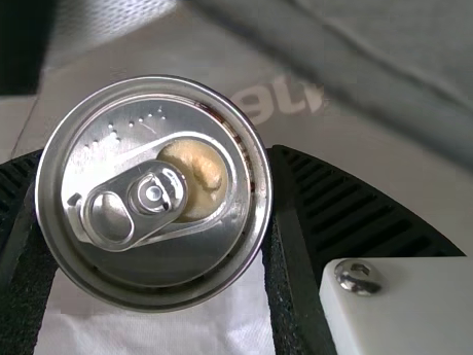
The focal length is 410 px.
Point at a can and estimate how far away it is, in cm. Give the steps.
Position in the image: (154, 183)
Edges: (50, 246), (260, 141)
Size in pixels = √((260 − 50)² + (246 − 141)²) = 235 px
Real size ≈ 5.3 cm
Depth = focal length × real size ÷ size in pixels = 410 × 5.3 ÷ 235 = 9.2 cm
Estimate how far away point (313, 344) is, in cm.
6.1
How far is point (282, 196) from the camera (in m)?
0.093
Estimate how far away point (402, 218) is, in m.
0.081
